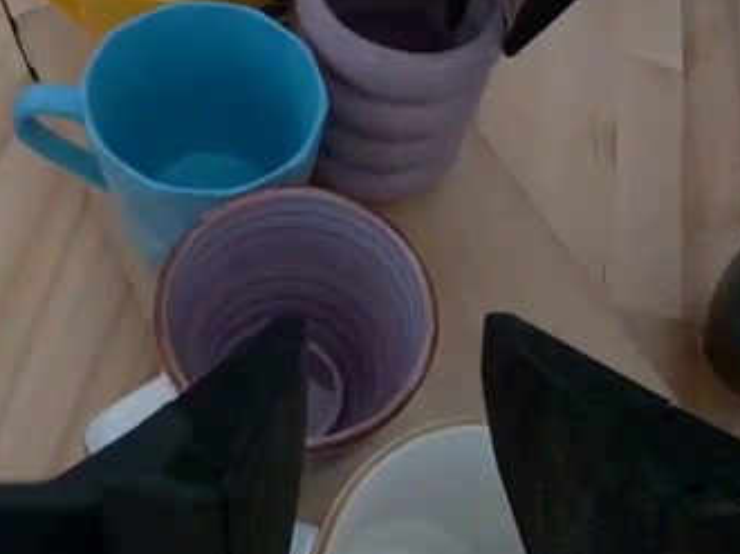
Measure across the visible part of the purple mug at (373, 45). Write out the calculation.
Real size ≈ 8.3 cm
Edges: (295, 15), (483, 88)
Size in pixels = √((483 − 295)² + (88 − 15)²) = 202 px
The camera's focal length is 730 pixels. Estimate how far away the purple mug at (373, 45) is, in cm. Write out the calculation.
Depth = focal length × real size ÷ size in pixels = 730 × 8.3 ÷ 202 = 30.0 cm
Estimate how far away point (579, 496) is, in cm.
7.5
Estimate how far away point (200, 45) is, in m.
0.296
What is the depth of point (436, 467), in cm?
20.9
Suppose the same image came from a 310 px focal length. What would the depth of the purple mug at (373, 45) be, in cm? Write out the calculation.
Depth = focal length × real size ÷ size in pixels = 310 × 8.3 ÷ 202 = 12.7 cm
